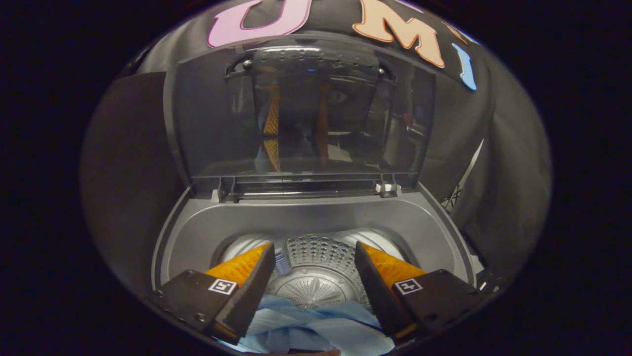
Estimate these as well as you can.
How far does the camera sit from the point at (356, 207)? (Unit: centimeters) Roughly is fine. 22
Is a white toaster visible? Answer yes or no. no
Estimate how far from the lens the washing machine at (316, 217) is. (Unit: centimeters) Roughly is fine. 22
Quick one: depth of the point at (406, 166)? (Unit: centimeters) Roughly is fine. 22
